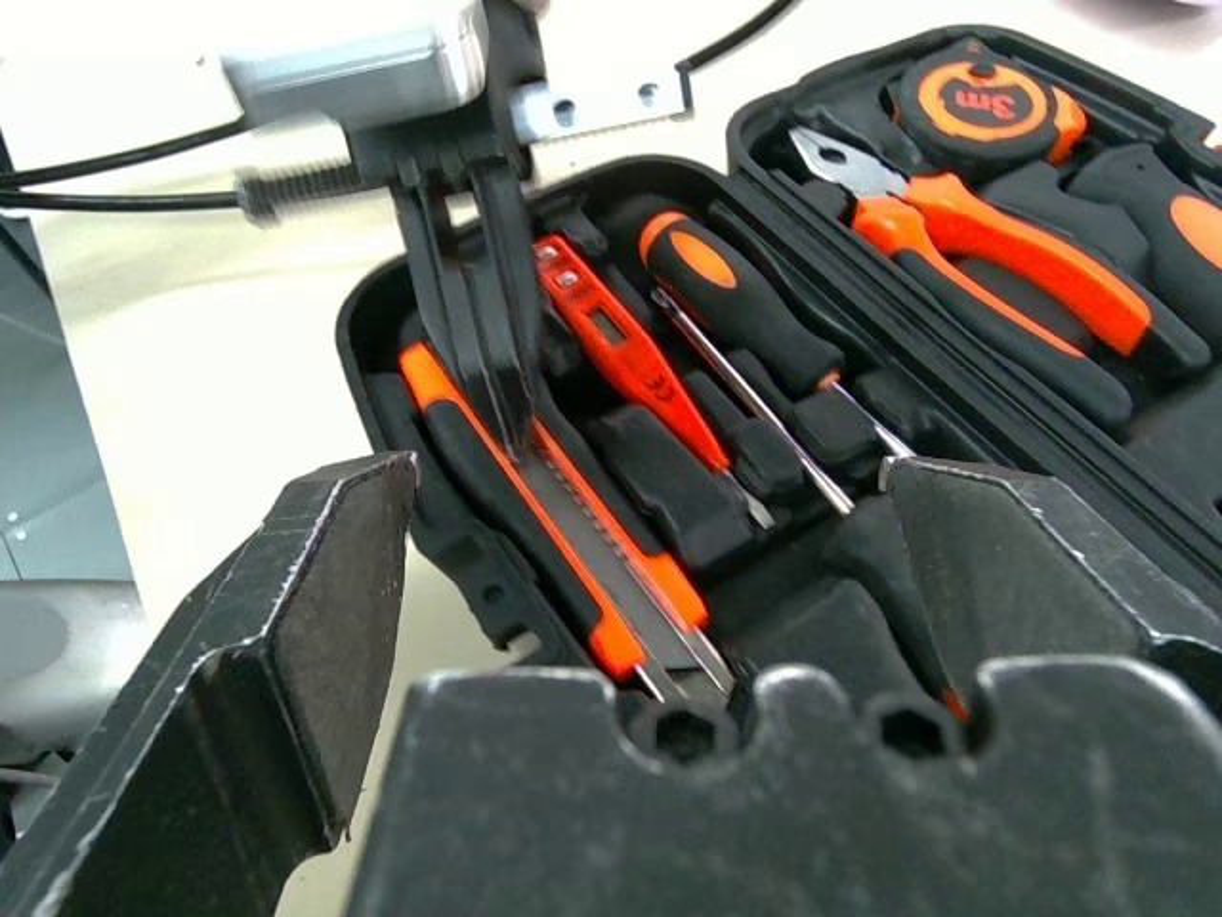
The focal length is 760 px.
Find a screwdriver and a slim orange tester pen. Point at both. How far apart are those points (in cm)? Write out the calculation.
Screwdriver: at (736, 308), depth ≈ 23.0 cm
Slim orange tester pen: at (611, 352), depth ≈ 22.8 cm
Offset in the image plane ≈ 4.0 cm
Depth offset = 23.0 − 22.8 = 0.2 cm
Straight-line distance = √(offset in the image plane² + depth offset²) = √(4.0² + 0.2²) = 4.0 cm
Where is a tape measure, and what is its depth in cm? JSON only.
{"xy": [974, 98], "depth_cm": 27.5}
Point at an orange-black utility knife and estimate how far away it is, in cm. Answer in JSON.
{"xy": [575, 575], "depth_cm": 18.8}
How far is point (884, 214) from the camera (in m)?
0.24
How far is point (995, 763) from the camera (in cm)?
4.7
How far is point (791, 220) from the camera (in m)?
0.25
